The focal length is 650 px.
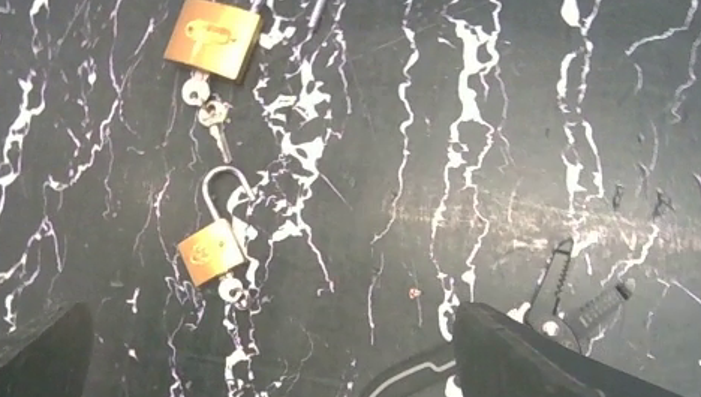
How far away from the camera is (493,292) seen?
1.225 ft

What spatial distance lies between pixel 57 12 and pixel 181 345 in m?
0.265

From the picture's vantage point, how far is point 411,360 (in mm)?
372

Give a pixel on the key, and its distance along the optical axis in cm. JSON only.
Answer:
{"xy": [208, 117], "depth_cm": 42.8}

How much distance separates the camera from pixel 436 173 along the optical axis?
15.44 inches

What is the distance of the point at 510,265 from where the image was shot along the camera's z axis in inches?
14.75

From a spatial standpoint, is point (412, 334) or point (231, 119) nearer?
point (412, 334)

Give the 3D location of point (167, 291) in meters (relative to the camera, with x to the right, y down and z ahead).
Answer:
(-0.120, 0.061, 0.413)

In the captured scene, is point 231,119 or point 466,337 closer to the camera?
point 466,337

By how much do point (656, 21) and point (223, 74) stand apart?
25.3 centimetres

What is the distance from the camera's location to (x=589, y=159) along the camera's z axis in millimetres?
377

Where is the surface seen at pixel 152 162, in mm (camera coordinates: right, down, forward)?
(-135, -24, 432)

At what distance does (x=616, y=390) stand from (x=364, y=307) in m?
0.296

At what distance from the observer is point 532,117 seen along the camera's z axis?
0.387 metres

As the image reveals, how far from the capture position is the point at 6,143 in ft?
1.507

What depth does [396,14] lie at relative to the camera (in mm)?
415

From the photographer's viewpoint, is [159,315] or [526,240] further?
[159,315]

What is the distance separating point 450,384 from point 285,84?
0.210m
